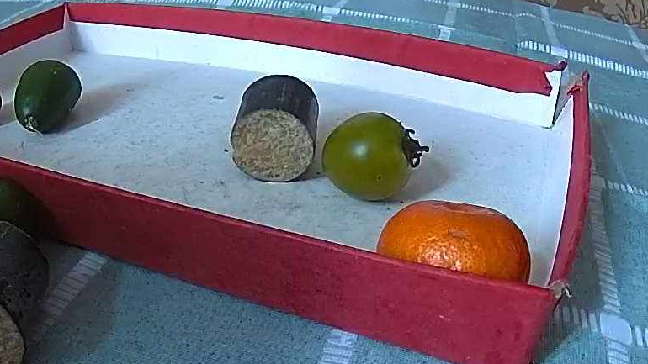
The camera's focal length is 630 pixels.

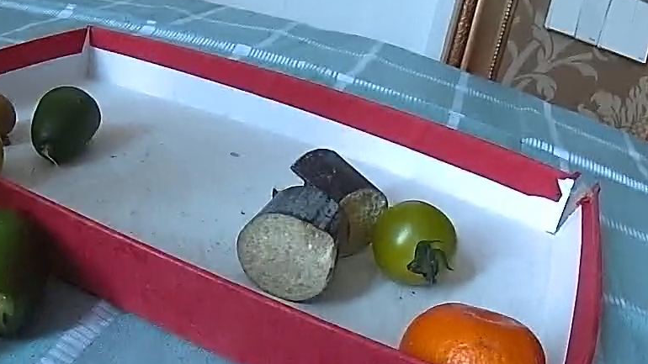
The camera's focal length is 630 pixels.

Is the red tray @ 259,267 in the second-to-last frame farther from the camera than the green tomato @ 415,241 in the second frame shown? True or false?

false

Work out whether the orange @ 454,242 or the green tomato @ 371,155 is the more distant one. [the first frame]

the green tomato

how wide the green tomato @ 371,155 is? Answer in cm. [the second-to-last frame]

roughly 3.5 cm

